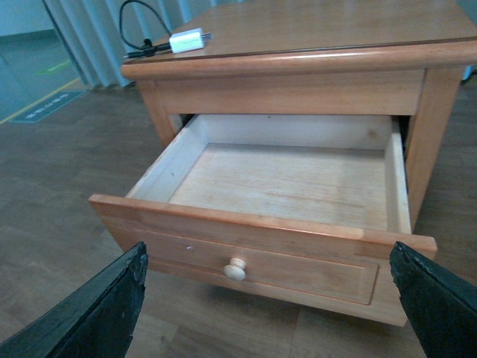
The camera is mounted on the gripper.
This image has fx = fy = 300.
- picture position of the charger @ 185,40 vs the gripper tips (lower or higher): higher
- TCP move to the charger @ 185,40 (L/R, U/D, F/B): 8.9 centimeters to the left; 3.2 centimeters up; 41.7 centimeters forward
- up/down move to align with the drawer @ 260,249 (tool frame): 14.9 centimeters down
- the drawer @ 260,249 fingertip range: 22.0 centimeters
